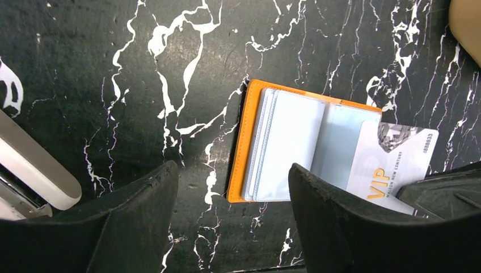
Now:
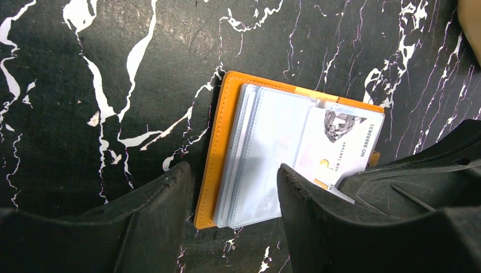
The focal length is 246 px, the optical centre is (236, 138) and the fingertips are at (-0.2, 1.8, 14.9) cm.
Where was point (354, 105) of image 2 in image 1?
[354, 106]
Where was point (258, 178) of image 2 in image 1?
[277, 163]
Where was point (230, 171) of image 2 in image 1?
[254, 158]
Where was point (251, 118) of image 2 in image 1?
[269, 115]
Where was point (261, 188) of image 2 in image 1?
[280, 172]
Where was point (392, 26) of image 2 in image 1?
[386, 41]
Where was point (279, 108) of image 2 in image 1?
[292, 106]
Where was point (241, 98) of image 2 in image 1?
[262, 99]
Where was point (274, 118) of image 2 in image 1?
[288, 114]
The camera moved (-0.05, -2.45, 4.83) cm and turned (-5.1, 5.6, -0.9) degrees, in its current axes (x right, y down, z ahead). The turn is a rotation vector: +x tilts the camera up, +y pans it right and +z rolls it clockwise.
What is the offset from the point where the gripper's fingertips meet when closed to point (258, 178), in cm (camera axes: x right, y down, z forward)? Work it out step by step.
Same point in image 1: (277, 163)
Lens distortion: small
Corrected for the turn = (277, 163) rotated by (5.1, -5.6, 0.9) degrees = (252, 141)
Shift in y = 141 - 178 = -37 px
Pixels from centre = 141 - 138 = 3 px
Depth = (focal length · move down - pixels from centre · move ahead) / shift = (246 · (-2.45) - 3 · 4.83) / (-37) = (-602.7 - 14.49) / (-37) = -617.19 / (-37) = 16.7 cm
Right of the camera = (x - centre x) · depth / focal length = (258 - 236) · 16.7 / 246 = 1.5 cm
Down from the camera = (y - centre y) · depth / focal length = (178 - 138) · 16.7 / 246 = 2.7 cm
From the fingertips = (right, down, depth) - fingertips = (1.5, 2.7, 16.7) - (-0.2, 1.8, 14.9) = (1.7, 0.9, 1.8) cm
If I closed now, would that point be between the fingertips? no
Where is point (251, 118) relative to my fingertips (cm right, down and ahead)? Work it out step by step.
Same point in image 1: (269, 115)
Lens distortion: small
Corrected for the turn = (269, 115) rotated by (5.1, -5.6, 0.9) degrees = (246, 93)
Shift in y = 93 - 118 = -25 px
Pixels from centre = 93 - 138 = -45 px
Depth = (focal length · move down - pixels from centre · move ahead) / shift = (246 · (-2.45) - (-45) · 4.83) / (-25) = (-602.7 - (-217.35)) / (-25) = -385.35 / (-25) = 15.4 cm
Right of the camera = (x - centre x) · depth / focal length = (251 - 236) · 15.4 / 246 = 0.9 cm
Down from the camera = (y - centre y) · depth / focal length = (118 - 138) · 15.4 / 246 = -1.3 cm
From the fingertips = (right, down, depth) - fingertips = (0.9, -1.3, 15.4) - (-0.2, 1.8, 14.9) = (1.1, -3.1, 0.5) cm
If I closed now, would that point be between the fingertips? no
